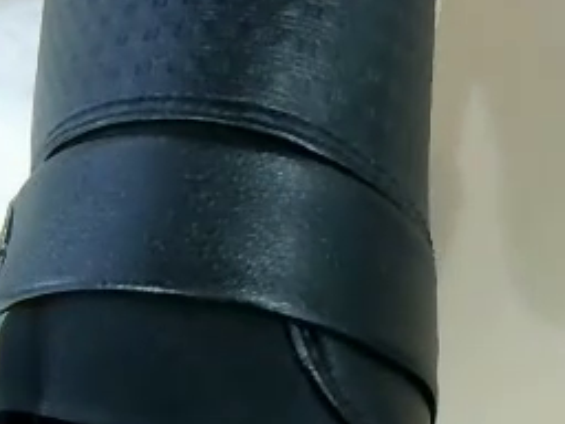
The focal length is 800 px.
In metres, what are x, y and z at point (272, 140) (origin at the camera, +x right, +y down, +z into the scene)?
(-0.001, -0.009, 0.100)

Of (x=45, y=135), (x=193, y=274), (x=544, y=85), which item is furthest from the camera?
(x=544, y=85)

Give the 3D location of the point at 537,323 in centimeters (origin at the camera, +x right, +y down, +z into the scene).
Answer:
(13.3, 5.9, 40.2)

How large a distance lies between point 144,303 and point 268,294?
0.014 meters

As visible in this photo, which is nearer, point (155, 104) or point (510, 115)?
point (155, 104)

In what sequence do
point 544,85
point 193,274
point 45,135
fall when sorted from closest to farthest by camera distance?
point 193,274
point 45,135
point 544,85

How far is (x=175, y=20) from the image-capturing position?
0.343 feet

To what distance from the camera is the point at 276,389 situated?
0.090 m

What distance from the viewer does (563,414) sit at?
0.410 meters

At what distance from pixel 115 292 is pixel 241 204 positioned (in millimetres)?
18

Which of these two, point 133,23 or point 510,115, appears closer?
point 133,23

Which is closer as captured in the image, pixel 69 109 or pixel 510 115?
pixel 69 109

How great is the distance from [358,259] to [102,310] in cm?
3.2

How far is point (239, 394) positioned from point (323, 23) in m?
0.050

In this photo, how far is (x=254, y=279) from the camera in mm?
92

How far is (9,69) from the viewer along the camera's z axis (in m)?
0.375

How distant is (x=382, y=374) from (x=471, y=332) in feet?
1.098

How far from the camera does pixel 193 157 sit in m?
0.098

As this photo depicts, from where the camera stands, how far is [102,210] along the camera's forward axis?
97 mm

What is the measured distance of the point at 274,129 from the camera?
10.0 cm

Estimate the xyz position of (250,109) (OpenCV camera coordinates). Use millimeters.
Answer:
(-4, -13, 100)

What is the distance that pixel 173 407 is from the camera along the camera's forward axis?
88 millimetres

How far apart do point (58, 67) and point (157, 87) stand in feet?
0.068
